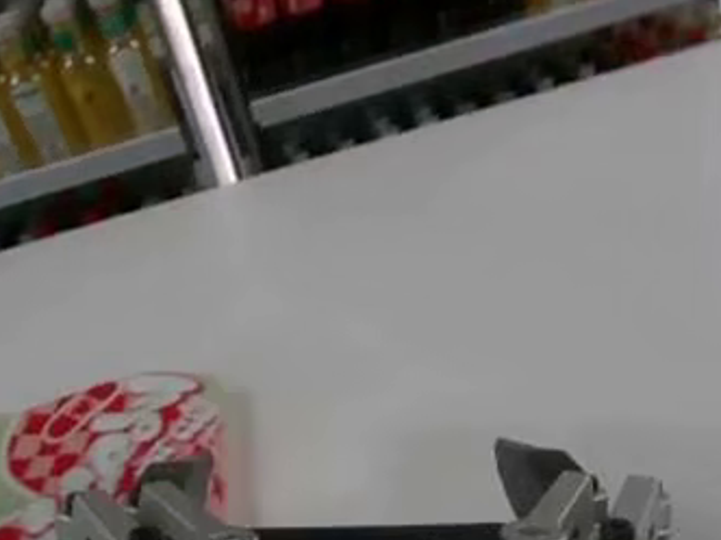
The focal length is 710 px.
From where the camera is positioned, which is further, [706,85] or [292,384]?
[706,85]

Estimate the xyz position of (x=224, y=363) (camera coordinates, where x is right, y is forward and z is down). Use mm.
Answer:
(-72, 374, 50)

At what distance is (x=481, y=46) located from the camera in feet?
3.445

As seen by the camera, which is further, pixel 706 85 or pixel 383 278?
pixel 706 85

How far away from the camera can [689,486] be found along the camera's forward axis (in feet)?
0.812

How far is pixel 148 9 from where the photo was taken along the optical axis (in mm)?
863

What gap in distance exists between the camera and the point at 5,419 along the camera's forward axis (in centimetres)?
37.6

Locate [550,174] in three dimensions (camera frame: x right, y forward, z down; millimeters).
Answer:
(124, 475, -62)

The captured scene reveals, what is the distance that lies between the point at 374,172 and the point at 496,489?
1.069ft

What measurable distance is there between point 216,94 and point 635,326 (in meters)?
0.720

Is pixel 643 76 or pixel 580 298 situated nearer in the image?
pixel 580 298

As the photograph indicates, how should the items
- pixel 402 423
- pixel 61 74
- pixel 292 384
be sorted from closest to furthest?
pixel 402 423, pixel 292 384, pixel 61 74

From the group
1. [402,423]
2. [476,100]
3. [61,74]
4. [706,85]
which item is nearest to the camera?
[402,423]

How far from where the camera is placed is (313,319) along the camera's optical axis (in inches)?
15.44

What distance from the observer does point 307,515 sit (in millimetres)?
273

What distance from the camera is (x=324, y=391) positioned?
336 millimetres

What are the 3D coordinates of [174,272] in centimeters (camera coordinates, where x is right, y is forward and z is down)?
(-12.6, 48.0, 0.2)

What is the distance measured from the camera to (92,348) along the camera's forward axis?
41.9 cm

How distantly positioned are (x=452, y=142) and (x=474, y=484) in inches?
13.60

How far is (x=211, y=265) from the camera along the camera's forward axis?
18.76 inches

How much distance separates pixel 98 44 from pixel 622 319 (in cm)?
91.5

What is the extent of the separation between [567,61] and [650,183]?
93.3 cm

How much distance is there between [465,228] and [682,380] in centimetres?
17.8
